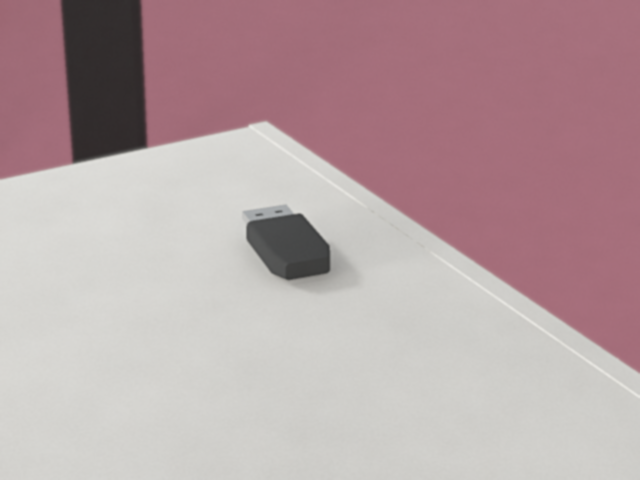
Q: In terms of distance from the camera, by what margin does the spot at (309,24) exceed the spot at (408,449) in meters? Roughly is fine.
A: Around 3.8 m deeper.
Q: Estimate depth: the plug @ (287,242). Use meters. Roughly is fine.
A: Approximately 0.4 m.
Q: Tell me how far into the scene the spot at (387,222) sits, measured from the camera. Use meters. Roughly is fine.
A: About 0.4 m.
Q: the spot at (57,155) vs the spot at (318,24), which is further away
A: The spot at (318,24) is more distant.
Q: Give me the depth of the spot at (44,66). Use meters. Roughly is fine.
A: The spot at (44,66) sits about 3.7 m away.
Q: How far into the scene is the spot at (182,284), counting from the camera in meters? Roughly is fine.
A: The depth is 0.3 m.
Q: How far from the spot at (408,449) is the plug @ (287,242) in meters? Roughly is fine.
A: Estimated: 0.1 m.
